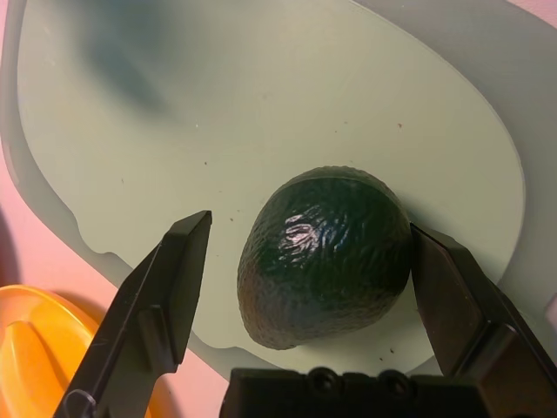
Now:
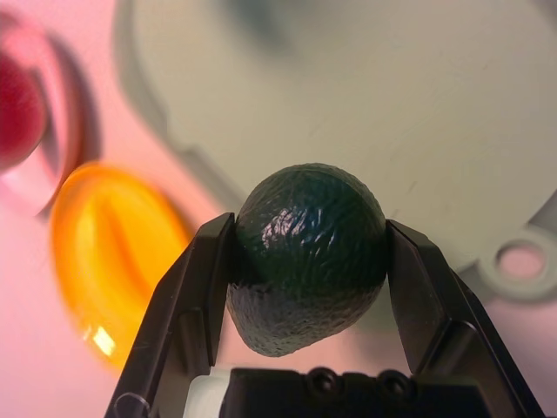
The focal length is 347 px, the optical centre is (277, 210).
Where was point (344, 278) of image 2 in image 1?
on the gripper
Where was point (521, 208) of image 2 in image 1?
hidden
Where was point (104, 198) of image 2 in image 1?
[26, 319]
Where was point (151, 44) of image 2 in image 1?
[49, 144]
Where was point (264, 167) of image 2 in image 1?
hidden
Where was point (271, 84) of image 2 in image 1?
[176, 172]
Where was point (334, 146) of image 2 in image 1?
hidden
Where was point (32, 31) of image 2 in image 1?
out of view
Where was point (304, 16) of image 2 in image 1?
[195, 97]
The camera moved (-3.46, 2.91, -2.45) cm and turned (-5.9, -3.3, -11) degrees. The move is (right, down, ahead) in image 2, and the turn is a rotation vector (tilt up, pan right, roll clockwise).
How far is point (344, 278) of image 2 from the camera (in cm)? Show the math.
In image 1: it moves with the camera, so can't triangulate
Depth ≈ 10.4 cm
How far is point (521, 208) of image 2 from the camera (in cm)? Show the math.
In image 1: hidden, so can't triangulate
Depth ≈ 16.1 cm
